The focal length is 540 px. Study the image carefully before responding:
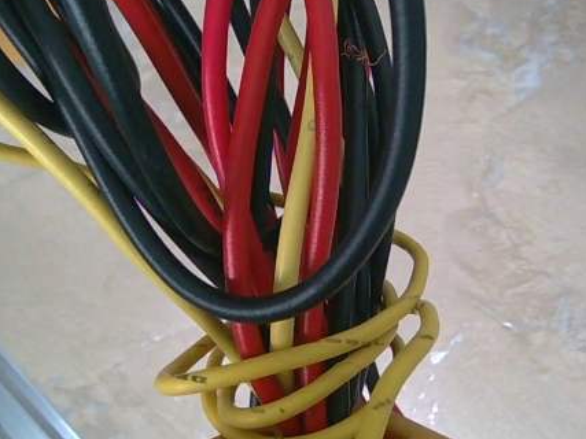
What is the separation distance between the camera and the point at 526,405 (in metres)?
0.229

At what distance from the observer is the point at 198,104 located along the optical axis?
0.274ft

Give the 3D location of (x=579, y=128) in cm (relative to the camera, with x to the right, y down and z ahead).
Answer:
(12.3, -3.9, 22.5)

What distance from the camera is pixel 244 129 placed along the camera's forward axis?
2.91 inches

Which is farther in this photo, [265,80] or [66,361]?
[66,361]

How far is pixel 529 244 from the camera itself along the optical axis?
0.231 meters

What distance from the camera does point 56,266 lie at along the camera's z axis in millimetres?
335

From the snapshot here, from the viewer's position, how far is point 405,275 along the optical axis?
25.2 cm

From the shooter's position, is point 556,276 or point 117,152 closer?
point 117,152

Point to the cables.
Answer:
[302,188]

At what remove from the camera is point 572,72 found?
227 mm

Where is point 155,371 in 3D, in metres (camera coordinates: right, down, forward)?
(-0.077, 0.085, 0.305)

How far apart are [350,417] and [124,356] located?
26.7 cm

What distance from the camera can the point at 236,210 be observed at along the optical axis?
7.4cm

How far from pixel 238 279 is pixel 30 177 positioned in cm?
31.3

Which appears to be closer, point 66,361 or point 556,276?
point 556,276

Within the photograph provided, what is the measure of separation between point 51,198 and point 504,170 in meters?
0.261
